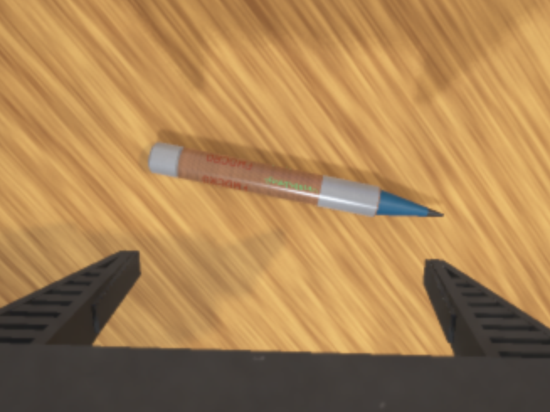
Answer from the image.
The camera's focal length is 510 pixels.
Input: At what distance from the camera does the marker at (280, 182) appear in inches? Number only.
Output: 7.6
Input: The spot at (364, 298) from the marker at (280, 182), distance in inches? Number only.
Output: 2.6
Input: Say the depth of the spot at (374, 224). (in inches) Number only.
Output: 8.1
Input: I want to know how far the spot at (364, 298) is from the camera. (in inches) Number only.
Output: 8.6
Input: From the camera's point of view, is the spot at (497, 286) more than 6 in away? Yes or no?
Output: Yes
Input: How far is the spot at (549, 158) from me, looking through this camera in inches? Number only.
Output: 7.5
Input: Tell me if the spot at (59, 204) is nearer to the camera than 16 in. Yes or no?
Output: Yes
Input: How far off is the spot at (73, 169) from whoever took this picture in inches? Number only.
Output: 8.4
